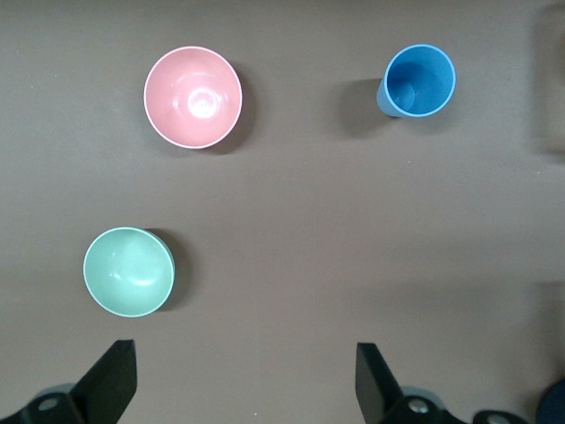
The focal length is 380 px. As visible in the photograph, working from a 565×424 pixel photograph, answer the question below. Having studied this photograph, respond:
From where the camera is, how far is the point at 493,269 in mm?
570

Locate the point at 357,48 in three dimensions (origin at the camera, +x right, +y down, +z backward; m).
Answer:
(0.107, -0.234, -0.539)

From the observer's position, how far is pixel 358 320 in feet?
1.922

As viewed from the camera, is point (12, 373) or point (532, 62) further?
point (12, 373)

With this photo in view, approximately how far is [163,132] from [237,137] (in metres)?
0.108

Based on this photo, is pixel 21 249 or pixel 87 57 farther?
pixel 21 249

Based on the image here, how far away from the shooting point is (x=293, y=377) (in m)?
0.600

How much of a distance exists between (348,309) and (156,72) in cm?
44.4

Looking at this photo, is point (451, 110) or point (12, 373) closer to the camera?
point (451, 110)

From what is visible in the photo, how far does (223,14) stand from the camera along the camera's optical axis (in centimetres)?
53.9

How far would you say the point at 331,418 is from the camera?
60.7 centimetres

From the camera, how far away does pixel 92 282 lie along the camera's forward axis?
1.801ft

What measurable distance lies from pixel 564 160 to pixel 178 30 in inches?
23.38

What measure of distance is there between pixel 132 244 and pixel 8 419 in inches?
19.58

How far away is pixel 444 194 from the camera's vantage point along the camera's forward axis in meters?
0.559

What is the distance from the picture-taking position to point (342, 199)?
565 mm

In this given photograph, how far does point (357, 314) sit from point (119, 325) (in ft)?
1.259

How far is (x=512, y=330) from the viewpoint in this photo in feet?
1.905

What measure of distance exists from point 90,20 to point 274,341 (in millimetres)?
562

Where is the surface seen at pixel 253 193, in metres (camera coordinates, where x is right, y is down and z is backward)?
(-0.044, -0.028, -0.568)

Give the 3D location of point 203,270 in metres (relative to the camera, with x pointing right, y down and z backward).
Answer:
(-0.124, 0.092, -0.585)
